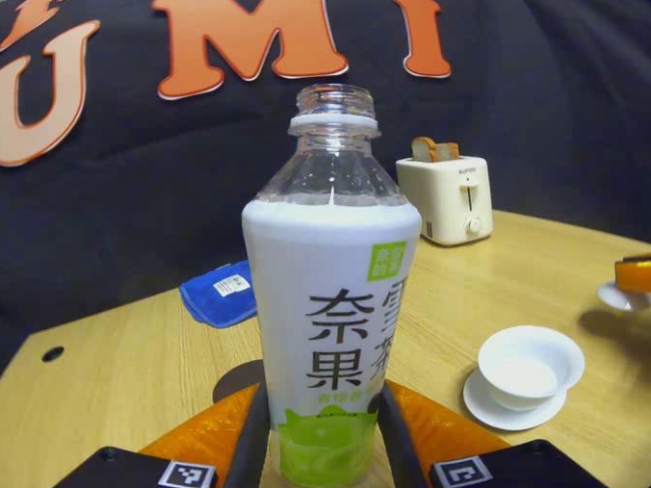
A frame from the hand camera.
How far does point <150, 248> lie from the point of view of this shot?
Options: 51 centimetres | 28 centimetres
-> 51 centimetres
Calculate the distance from point <214, 417> to point <150, 248>.
Options: 30 centimetres | 50 centimetres | 18 centimetres | 11 centimetres
-> 50 centimetres
Find the distance between point <300, 88> and the camera.
Options: 106 centimetres | 50 centimetres | 24 centimetres
-> 50 centimetres
Roughly how far is point <422, 44> from point <85, 175> in the actual scene?
Options: 150 centimetres | 306 centimetres | 625 centimetres | 73 centimetres
-> 73 centimetres
